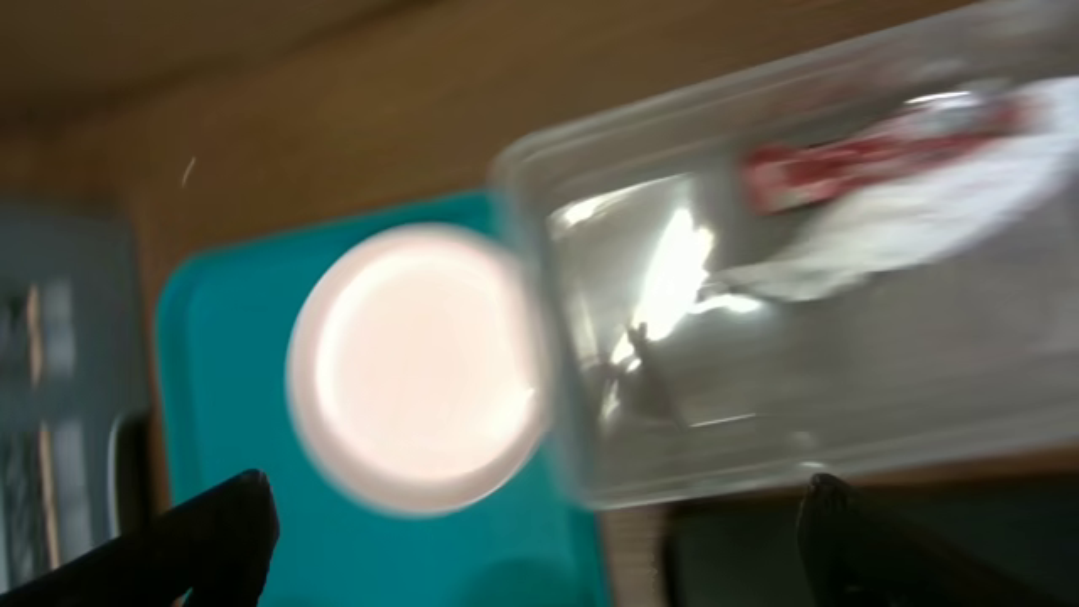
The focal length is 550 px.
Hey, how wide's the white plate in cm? around 17 centimetres
